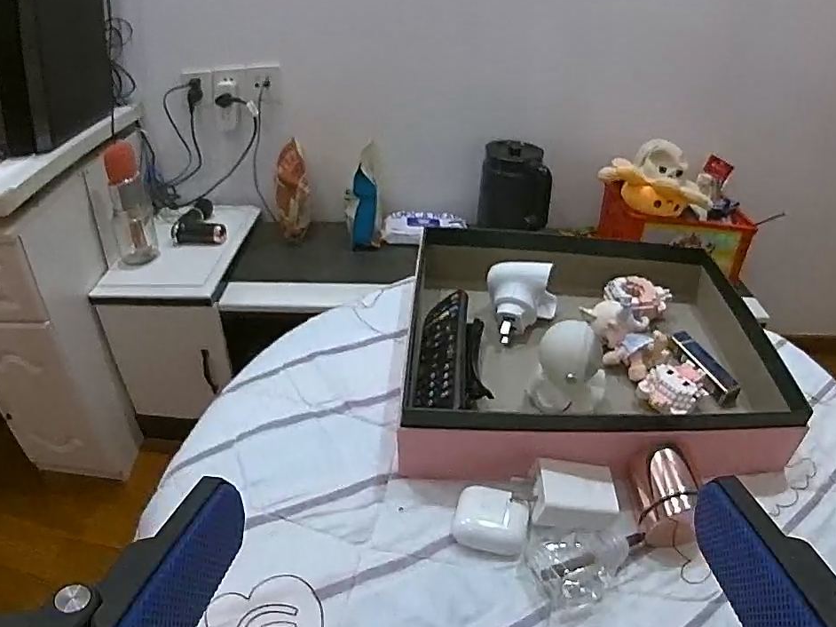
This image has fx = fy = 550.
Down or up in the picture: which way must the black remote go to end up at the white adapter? Down
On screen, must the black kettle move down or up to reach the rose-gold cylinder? Down
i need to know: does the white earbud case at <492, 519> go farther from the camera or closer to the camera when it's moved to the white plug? Farther
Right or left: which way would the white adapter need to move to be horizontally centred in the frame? Left
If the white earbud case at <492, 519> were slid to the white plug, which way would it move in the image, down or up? Up
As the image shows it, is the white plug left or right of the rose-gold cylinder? Left
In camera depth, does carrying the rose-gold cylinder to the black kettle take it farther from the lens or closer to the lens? Farther
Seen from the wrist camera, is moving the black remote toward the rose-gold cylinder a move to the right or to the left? Right
